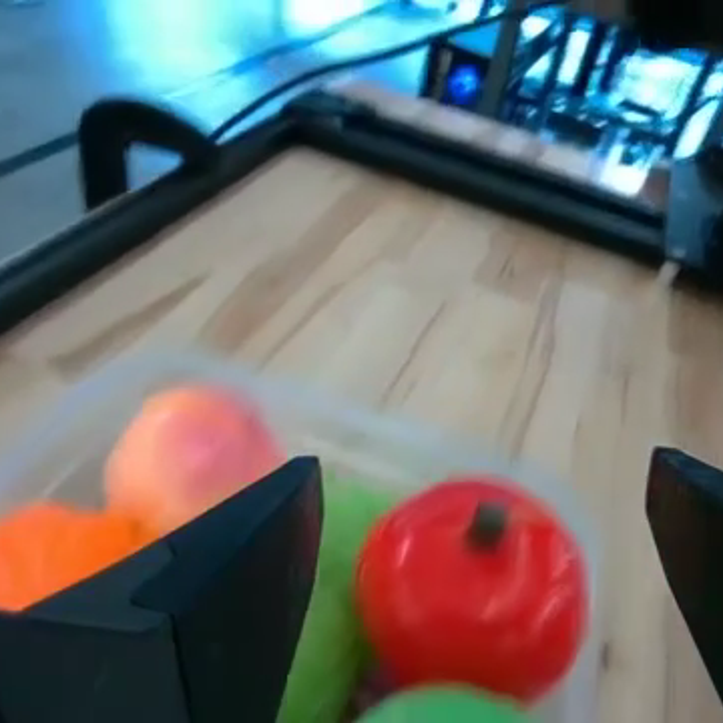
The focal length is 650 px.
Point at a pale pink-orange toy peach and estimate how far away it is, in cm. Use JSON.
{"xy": [185, 452], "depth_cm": 18.0}
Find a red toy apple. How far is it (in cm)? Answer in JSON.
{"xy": [472, 583], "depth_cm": 14.4}
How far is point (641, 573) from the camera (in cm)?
27.7
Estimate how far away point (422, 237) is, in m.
0.454
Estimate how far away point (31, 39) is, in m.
2.814
